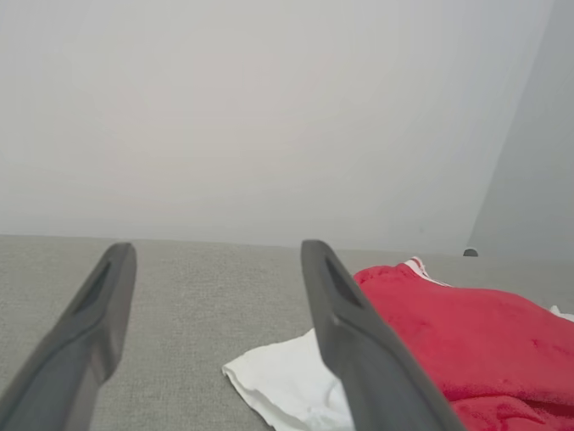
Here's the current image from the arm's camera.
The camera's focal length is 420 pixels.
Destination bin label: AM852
The spot @ (498, 340) is less than 0.43 m from camera, true? Answer: yes
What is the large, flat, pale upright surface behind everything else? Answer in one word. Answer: Wall
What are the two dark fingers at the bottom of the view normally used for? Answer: Gripping and picking up objects
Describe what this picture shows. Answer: Two dark gripper fingers reach over a grey surface where red and white fabric lies bunched up on the right, with a plain pale wall behind.
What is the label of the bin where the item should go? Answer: The item should go in the bin labelled AM852.
